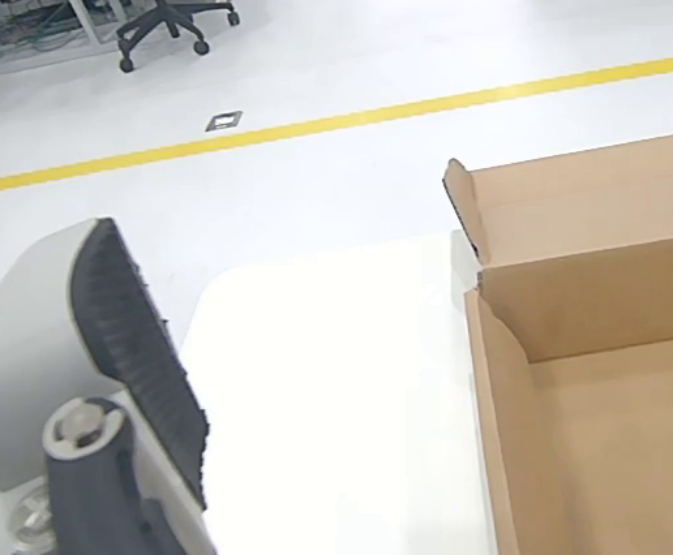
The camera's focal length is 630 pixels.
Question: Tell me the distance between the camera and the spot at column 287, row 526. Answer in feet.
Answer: About 1.1 feet.

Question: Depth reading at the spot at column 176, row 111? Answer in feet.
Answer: About 8.4 feet.

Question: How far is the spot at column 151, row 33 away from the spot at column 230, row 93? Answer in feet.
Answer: About 3.7 feet.

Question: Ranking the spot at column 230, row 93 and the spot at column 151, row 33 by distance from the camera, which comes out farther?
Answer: The spot at column 151, row 33.

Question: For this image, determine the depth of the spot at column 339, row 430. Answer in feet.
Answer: About 1.2 feet.

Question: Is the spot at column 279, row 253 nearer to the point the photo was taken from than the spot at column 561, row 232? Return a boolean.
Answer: False

